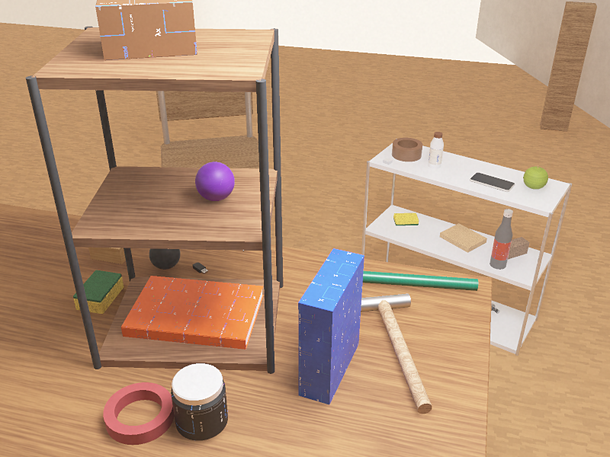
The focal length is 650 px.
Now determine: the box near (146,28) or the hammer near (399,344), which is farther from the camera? the hammer
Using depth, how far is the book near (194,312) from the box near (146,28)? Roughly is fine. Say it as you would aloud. fifty-four centimetres
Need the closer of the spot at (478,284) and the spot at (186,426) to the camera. the spot at (186,426)
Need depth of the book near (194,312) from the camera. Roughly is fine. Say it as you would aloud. one hundred twenty-three centimetres
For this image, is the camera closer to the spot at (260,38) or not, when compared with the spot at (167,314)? yes
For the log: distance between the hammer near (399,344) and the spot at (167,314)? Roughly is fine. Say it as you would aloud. forty-four centimetres
